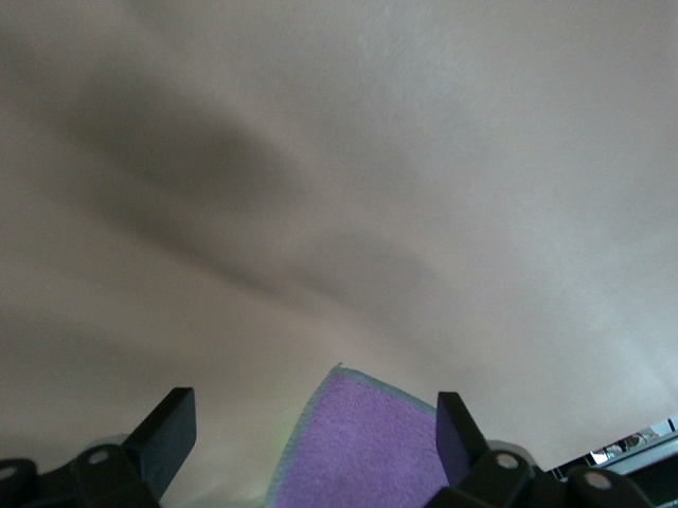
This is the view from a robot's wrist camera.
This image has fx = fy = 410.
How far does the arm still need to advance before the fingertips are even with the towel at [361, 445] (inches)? 1.3in
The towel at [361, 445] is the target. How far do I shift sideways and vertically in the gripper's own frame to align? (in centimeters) 2.0cm to the right, 3.2cm down
